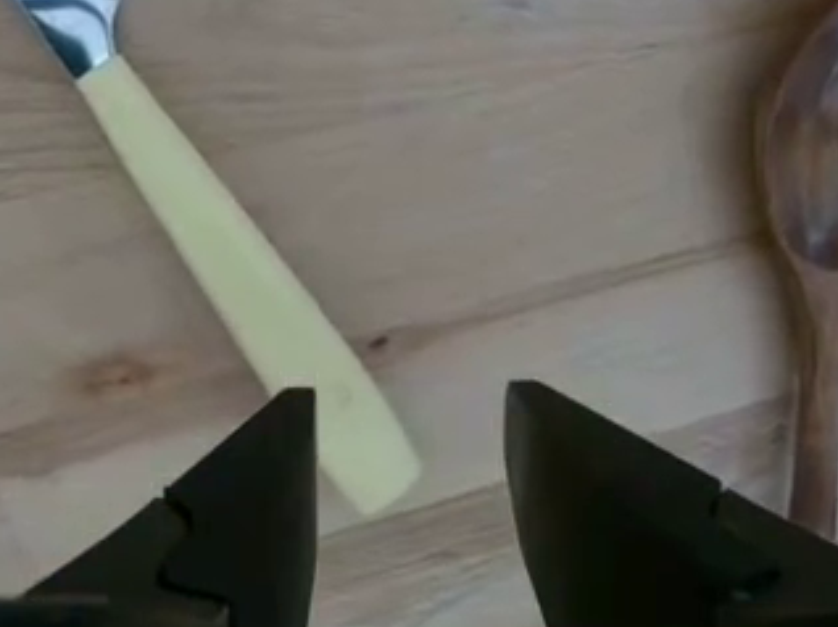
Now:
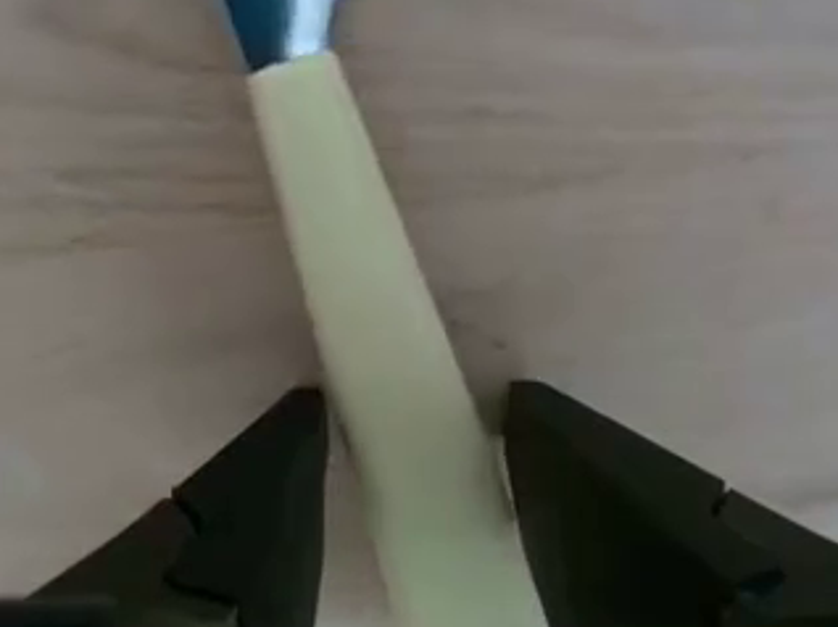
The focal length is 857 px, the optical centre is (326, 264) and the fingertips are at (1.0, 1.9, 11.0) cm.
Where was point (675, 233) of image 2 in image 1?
[368, 158]
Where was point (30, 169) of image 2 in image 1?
out of view
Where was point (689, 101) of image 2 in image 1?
[361, 80]
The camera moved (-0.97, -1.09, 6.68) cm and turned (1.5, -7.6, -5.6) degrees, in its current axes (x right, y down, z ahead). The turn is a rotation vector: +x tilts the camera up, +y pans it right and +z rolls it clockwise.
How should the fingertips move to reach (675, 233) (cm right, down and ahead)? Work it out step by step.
Match in image 1: (368, 158)
Lens distortion: small
Without the rotation = (368, 158) rotated by (-1.5, 7.6, 5.6) degrees = (492, 189)
Disparity in x = 492 - 675 = -183 px
Pixels from centre = 492 - 326 = 166 px
Depth = (focal length * move right - pixels from centre * move ahead) / disparity = (857 * (-0.97) - 166 * 6.68) / (-183) = (-831.29 - 1108.88) / (-183) = -1940.17 / (-183) = 10.6 cm
Right of the camera = (x - centre x) * depth / focal length = (675 - 326) * 10.6 / 857 = 4.3 cm
Down from the camera = (y - centre y) * depth / focal length = (233 - 264) * 10.6 / 857 = -0.4 cm
From the fingertips = (right, down, depth) - fingertips = (4.3, -0.4, 10.6) - (1.0, 1.9, 11.0) = (3.3, -2.3, -0.4) cm
Would the fingertips close on that exact spot? no
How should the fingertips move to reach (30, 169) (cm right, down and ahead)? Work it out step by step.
Match in image 1: out of view, so can't triangulate
Estimated depth ~ 10.2 cm
Right of the camera = (x - centre x) * depth / focal length = (30 - 326) * 10.2 / 857 = -3.5 cm
Down from the camera = (y - centre y) * depth / focal length = (169 - 264) * 10.2 / 857 = -1.1 cm
From the fingertips = (right, down, depth) - fingertips = (-3.5, -1.1, 10.2) - (1.0, 1.9, 11.0) = (-4.5, -3.0, -0.8) cm
Would the fingertips close on that exact spot? no
